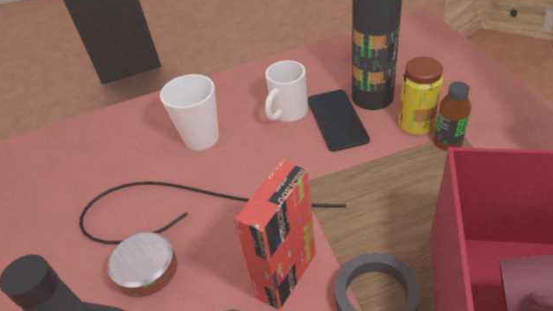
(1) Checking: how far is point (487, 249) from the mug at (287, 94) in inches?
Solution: 16
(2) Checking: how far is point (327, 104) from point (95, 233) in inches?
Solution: 17
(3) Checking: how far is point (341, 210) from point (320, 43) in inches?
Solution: 18
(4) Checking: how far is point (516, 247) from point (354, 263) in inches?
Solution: 9
